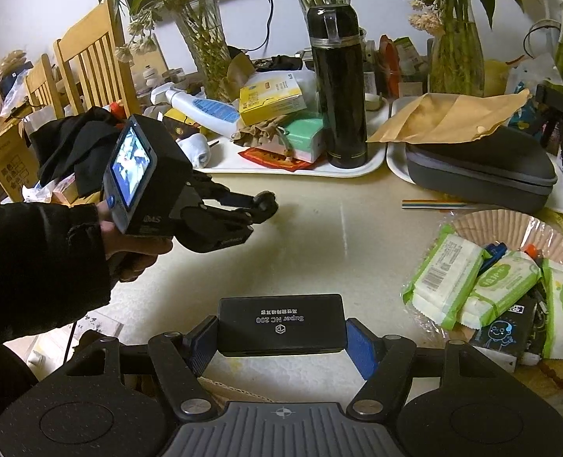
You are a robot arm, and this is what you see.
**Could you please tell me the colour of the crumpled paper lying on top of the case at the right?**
The crumpled paper is light brown.

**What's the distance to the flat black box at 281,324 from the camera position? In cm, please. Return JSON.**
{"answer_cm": 13.8}

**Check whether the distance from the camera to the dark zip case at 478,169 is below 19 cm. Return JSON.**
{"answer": false}

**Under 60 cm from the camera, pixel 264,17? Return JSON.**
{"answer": false}

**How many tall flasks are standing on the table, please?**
Just one flask

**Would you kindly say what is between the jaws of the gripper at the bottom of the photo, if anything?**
A dark rectangular block with pale printed text on it is between the jaws.

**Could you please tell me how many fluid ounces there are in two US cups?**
16 US fluid ounces

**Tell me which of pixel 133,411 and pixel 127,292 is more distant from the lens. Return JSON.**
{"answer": "pixel 127,292"}

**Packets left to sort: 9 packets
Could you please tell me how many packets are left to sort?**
There are 9 packets left to sort.

